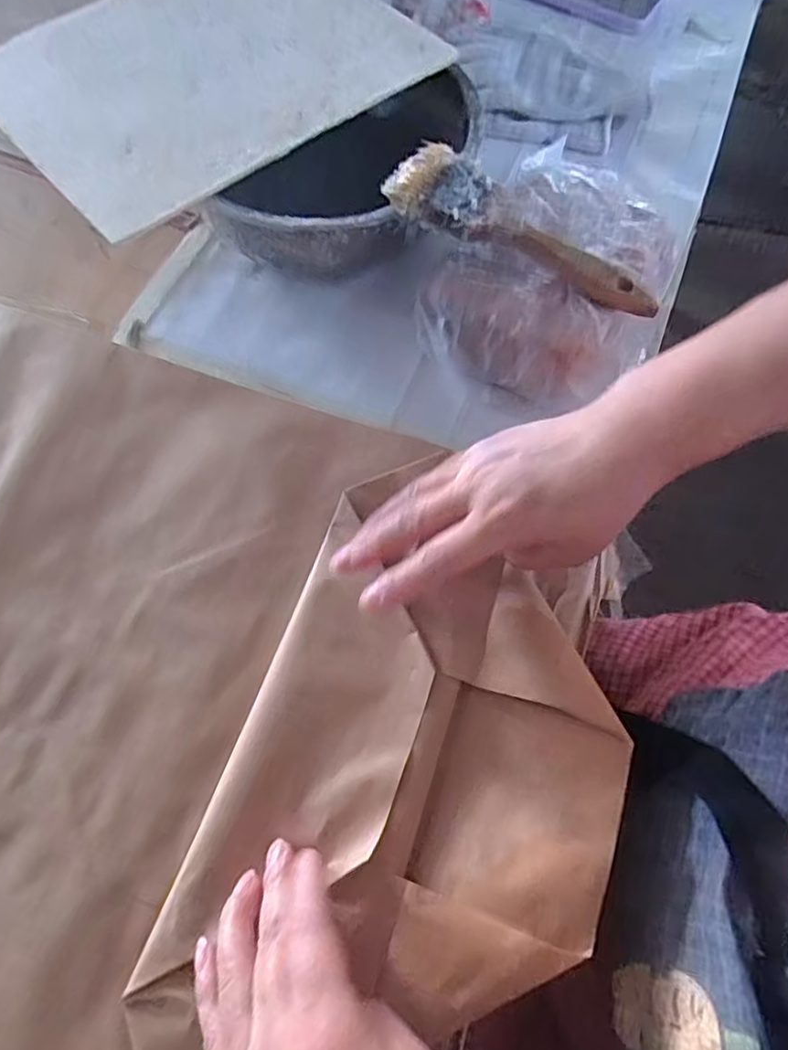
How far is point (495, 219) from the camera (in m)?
0.36
